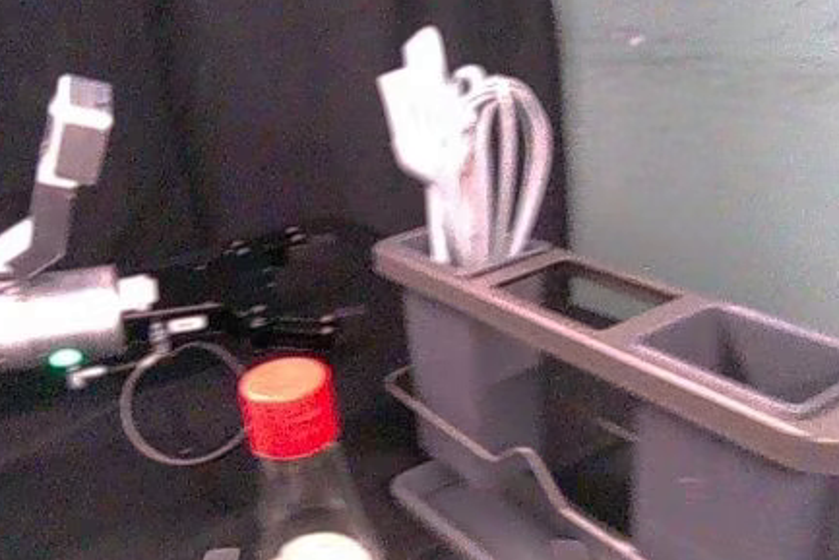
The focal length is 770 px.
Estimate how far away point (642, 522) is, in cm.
29.1
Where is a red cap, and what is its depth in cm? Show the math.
Position in the image: (287, 398)
Endpoints: (280, 360), (296, 457)
Apparent size = sqrt((296 - 280)^2 + (457 - 360)^2) = 98 px
True size: about 3.3 cm
Depth = focal length * true size / apparent size = 770 * 3.3 / 98 = 25.9 cm
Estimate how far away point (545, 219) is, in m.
1.021
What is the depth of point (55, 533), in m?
0.463
